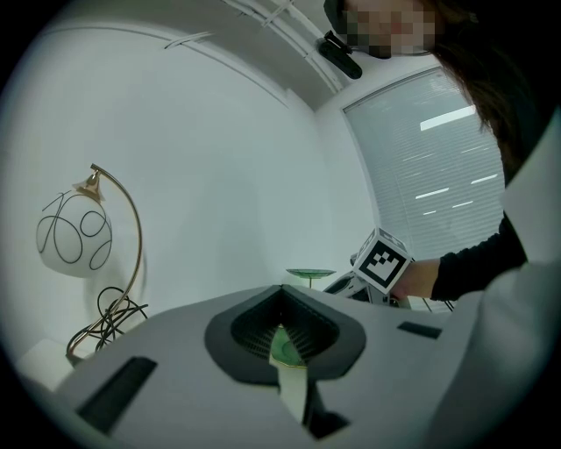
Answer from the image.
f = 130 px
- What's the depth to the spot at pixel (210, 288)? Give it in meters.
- Along the camera's viewing axis, the spot at pixel (210, 288) is 0.319m out.
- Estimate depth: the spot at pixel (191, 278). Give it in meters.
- From the lens, the spot at pixel (191, 278) is about 0.292m away.
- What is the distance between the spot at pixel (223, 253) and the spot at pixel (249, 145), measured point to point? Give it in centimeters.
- The real-world distance between the spot at pixel (223, 253) and the spot at pixel (249, 145) is approximately 44.8cm.
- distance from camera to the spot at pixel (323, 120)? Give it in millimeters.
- The spot at pixel (323, 120) sits 1122mm from the camera.
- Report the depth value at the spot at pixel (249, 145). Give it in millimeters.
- The spot at pixel (249, 145) appears at a camera distance of 513mm.
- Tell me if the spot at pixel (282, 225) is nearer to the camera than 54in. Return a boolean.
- true
